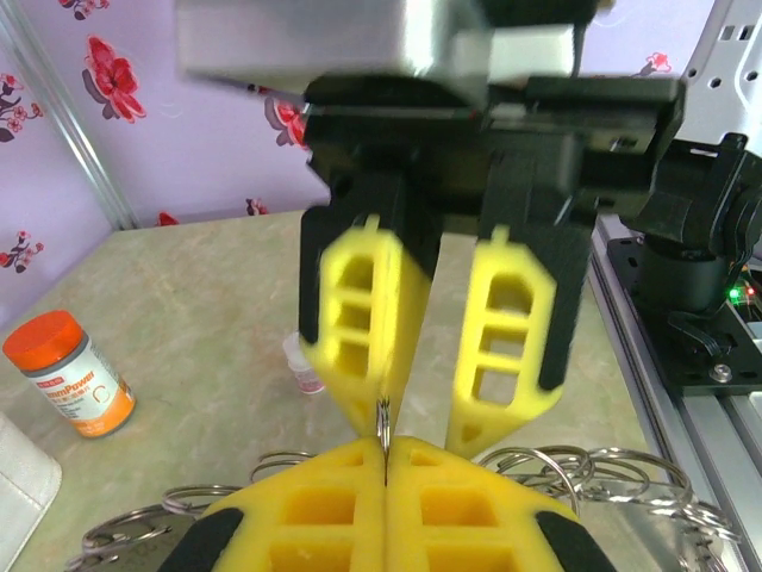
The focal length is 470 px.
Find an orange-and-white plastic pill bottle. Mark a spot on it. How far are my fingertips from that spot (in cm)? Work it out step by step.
Where the fingertips would meet: pixel (386, 432), depth ≈ 9.5 cm
Orange-and-white plastic pill bottle: pixel (51, 348), depth ≈ 35.7 cm
Forward = object depth − fingertip depth = 35.7 − 9.5 = 26.2 cm
Right of the fingertips ≈ -25.5 cm
Down from the fingertips ≈ 1.9 cm
Distance = √(forward² + right² + down²) = √(26.2² + (-25.5)² + 1.9²) = 36.6 cm
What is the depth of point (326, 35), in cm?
6.5
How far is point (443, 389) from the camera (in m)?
0.38
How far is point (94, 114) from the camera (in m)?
0.72
